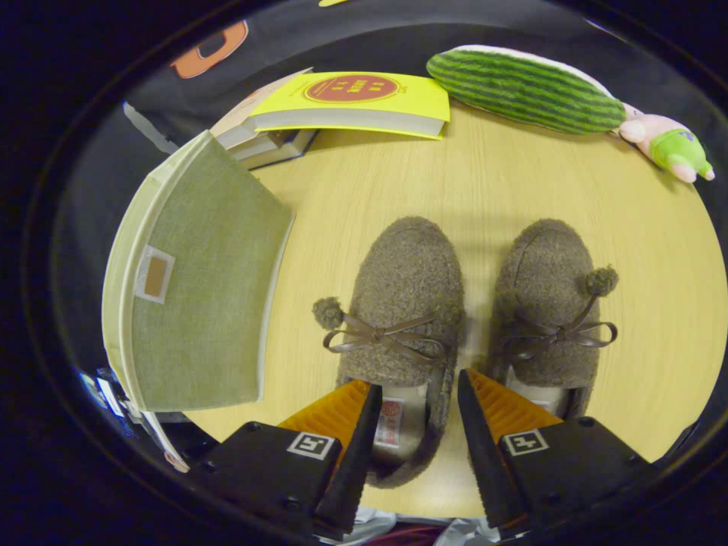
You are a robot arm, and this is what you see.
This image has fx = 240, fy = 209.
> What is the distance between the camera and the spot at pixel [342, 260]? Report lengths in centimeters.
25.5 cm
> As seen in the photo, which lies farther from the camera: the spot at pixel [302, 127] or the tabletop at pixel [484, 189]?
The spot at pixel [302, 127]
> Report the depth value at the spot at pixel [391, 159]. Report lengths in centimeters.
28.0 cm
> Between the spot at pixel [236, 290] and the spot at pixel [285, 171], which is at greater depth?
The spot at pixel [285, 171]
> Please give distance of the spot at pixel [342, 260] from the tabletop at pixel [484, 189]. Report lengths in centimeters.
17.3 cm
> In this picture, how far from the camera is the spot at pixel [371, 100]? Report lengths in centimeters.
24.6 cm
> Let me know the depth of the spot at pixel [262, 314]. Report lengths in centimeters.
27.0 cm
